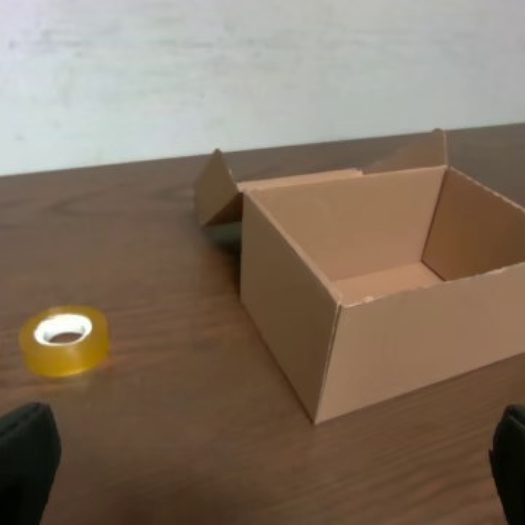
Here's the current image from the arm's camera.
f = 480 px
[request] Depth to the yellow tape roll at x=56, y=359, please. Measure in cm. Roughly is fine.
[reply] 31
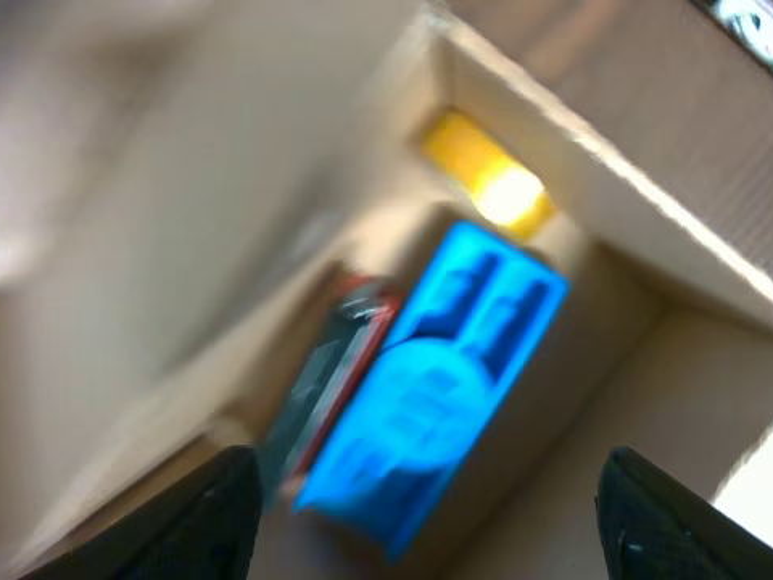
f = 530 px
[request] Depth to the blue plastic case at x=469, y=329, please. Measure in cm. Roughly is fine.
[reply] 21
